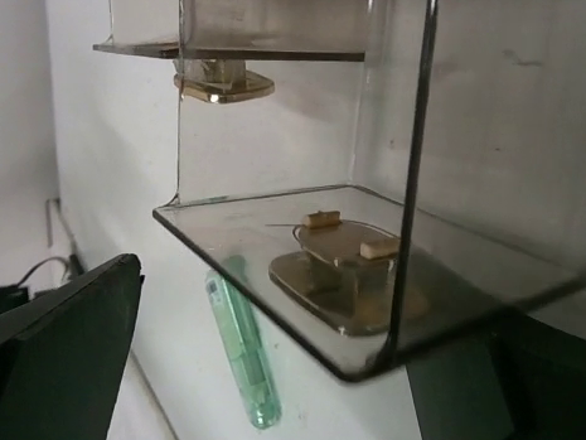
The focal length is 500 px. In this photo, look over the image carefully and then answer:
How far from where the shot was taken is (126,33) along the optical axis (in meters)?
0.372

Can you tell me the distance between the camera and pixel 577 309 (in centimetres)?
11.4

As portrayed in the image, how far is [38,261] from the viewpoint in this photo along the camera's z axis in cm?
94.1

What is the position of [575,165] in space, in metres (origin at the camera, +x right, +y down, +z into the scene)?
(0.062, -0.012, 0.109)

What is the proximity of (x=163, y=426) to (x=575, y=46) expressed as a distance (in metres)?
0.424

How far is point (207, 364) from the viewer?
0.323 m

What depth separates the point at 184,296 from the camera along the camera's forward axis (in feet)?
1.119

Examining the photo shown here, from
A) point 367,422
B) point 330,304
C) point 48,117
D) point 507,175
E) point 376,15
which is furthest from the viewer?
point 48,117

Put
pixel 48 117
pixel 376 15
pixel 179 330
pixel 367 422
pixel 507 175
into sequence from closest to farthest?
pixel 507 175 → pixel 376 15 → pixel 367 422 → pixel 179 330 → pixel 48 117

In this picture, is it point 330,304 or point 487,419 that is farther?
point 330,304

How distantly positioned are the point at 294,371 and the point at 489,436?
6.01 inches

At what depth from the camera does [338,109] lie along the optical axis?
0.174 meters

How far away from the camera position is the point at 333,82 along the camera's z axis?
174 mm

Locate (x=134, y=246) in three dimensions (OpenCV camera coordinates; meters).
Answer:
(-0.141, 0.023, 0.440)

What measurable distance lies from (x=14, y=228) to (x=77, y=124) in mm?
415

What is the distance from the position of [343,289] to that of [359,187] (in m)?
0.069

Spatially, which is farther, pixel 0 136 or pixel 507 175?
pixel 0 136

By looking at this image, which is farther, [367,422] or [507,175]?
[367,422]

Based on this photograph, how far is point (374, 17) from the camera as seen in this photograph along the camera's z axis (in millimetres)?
153

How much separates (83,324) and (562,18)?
0.404 feet

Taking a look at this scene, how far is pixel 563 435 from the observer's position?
61 millimetres

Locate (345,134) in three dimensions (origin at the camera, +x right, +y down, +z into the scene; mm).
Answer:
(18, -30, 173)

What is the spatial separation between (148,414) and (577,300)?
17.13 inches
